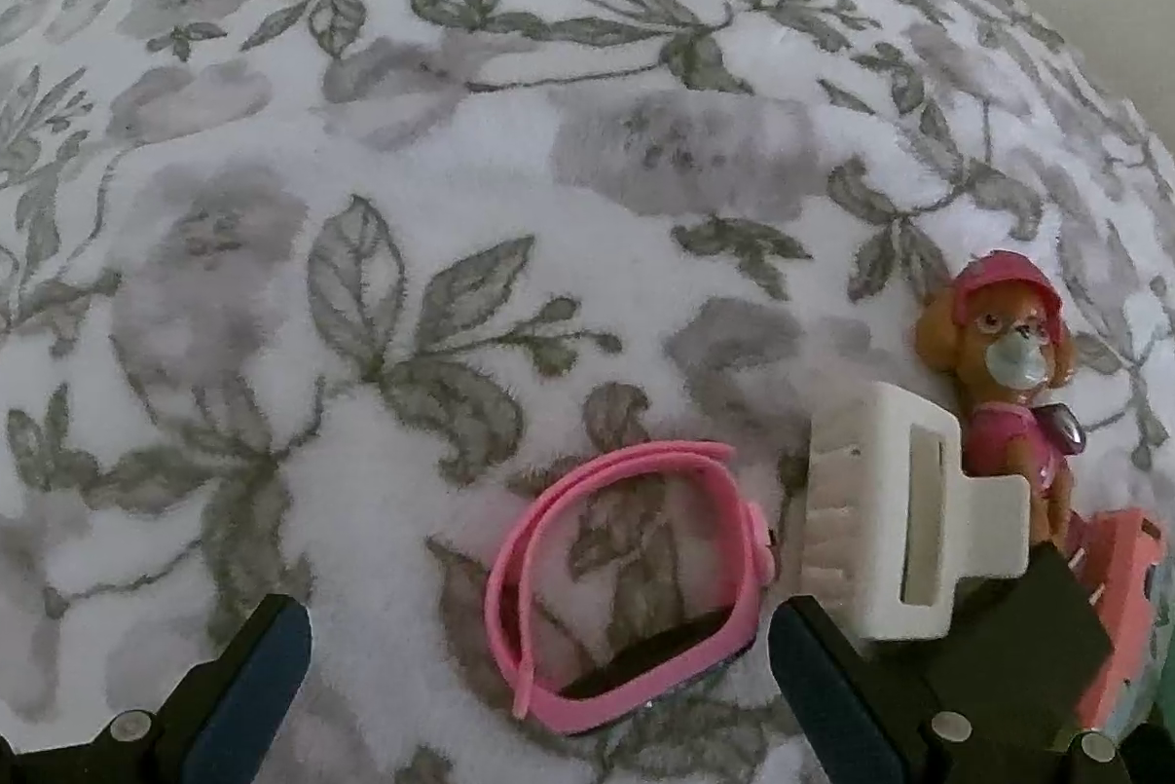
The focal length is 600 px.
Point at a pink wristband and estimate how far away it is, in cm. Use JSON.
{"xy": [741, 525], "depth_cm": 11.5}
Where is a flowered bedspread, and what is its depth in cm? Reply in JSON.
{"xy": [373, 160], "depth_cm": 13.8}
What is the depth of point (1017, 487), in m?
0.101
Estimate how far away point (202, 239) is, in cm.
13.7
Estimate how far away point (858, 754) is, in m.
0.071
